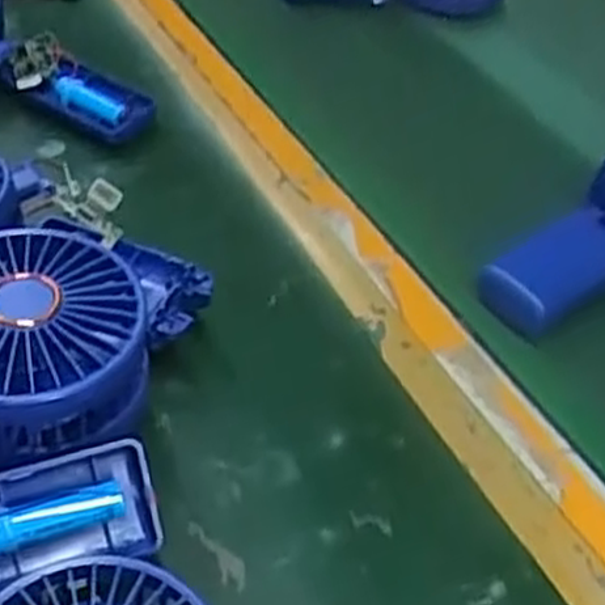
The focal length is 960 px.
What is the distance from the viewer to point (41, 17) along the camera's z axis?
0.676m

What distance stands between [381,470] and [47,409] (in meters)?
0.160

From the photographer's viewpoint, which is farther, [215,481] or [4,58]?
[4,58]

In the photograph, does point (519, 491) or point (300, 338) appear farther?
point (300, 338)

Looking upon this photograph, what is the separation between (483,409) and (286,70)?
0.436m

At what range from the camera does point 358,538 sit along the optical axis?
40.1cm

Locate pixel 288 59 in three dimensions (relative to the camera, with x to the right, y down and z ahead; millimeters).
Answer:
(-11, -200, 791)

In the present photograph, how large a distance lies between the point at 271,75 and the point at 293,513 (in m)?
0.491

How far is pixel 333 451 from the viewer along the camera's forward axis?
42.8cm

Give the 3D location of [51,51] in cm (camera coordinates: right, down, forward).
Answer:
(-15.2, -15.2, 57.8)

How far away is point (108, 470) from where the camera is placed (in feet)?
1.202

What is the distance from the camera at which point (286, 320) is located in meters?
0.485

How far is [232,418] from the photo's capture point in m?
0.440

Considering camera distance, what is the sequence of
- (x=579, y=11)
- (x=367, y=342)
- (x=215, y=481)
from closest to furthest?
(x=215, y=481)
(x=367, y=342)
(x=579, y=11)

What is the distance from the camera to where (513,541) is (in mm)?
403

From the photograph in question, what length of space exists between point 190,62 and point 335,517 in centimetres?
35.0

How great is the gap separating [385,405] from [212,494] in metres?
0.093

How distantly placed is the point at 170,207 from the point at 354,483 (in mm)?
197

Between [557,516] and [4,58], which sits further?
[4,58]

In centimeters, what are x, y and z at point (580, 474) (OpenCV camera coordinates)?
(12.3, 7.6, 43.1)

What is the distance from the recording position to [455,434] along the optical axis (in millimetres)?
441

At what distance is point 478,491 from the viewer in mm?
420

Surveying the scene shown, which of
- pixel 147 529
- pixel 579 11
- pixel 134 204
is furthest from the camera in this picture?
pixel 579 11
